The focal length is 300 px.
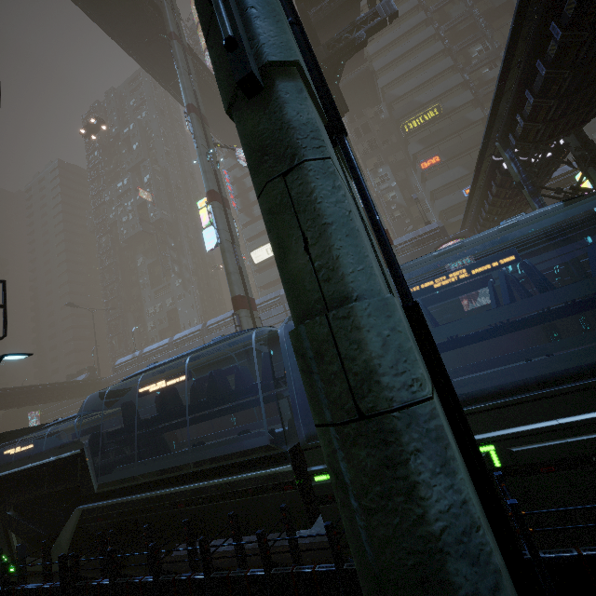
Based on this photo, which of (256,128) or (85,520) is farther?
(85,520)

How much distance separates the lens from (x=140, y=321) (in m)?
63.1

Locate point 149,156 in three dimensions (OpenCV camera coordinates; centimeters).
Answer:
(-3445, -3273, 6912)

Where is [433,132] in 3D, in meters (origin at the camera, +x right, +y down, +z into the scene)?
(17.78, -21.68, 39.09)

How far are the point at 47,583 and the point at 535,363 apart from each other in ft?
36.1

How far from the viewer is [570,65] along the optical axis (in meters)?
9.77

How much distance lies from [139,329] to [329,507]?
6693 cm

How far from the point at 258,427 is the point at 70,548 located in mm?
6099

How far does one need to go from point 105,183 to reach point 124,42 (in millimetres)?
48672

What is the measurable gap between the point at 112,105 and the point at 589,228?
9722cm

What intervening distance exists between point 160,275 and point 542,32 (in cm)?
6681

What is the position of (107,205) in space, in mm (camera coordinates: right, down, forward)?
(-43576, -21202, 68188)

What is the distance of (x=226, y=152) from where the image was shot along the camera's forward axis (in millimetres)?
56031

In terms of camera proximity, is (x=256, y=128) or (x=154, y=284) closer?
(x=256, y=128)

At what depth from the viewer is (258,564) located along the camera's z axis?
6984 millimetres

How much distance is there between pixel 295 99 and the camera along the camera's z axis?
2.34m

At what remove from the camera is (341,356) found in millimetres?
1802

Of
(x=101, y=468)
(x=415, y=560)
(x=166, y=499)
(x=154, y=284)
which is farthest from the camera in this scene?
(x=154, y=284)

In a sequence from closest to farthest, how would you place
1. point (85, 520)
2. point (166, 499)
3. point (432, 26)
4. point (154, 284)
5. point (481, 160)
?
1. point (166, 499)
2. point (85, 520)
3. point (481, 160)
4. point (432, 26)
5. point (154, 284)

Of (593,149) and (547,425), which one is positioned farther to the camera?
(593,149)

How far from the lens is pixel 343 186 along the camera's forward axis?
2258mm

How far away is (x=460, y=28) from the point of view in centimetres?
4247

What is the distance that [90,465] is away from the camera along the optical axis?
854 centimetres
